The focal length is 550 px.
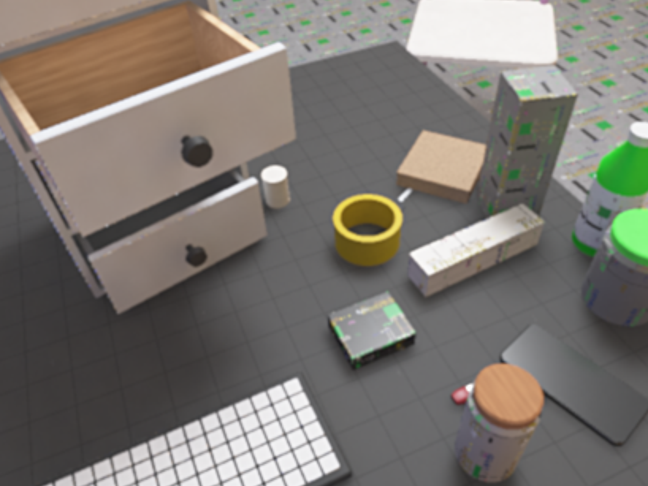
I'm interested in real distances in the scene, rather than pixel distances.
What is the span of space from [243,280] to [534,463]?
41.3cm

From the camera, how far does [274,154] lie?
943mm

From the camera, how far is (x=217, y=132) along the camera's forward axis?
0.51 metres

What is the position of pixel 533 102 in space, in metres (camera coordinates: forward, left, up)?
(0.651, -0.245, 0.165)

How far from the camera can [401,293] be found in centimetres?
72.1

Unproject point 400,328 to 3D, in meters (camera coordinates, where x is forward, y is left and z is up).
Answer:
(0.652, -0.090, -0.101)

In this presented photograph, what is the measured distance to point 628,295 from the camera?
24.68 inches

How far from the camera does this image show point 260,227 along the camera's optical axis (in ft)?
2.54

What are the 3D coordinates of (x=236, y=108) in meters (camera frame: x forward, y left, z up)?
(0.504, 0.079, 0.122)

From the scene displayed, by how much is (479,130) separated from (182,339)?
24.01 inches

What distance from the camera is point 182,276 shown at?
73.8 cm

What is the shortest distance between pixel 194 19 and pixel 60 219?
0.897 ft

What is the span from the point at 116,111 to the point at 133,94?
222 mm

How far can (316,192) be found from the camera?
0.87 m

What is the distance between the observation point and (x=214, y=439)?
0.58 m

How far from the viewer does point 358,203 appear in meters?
0.79
